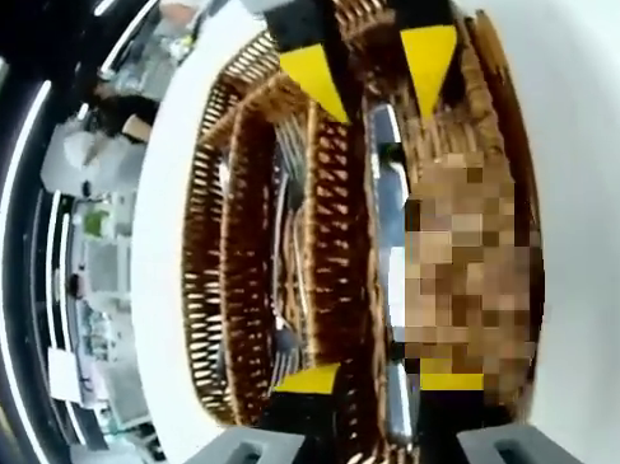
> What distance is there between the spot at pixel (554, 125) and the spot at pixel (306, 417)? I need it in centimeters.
16.5
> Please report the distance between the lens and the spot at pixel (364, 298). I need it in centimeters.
13.5
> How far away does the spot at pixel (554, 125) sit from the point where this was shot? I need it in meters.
0.084
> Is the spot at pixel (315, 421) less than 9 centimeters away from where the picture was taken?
Yes
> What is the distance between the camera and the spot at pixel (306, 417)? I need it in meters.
0.066
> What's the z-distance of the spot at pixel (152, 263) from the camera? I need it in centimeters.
44.2
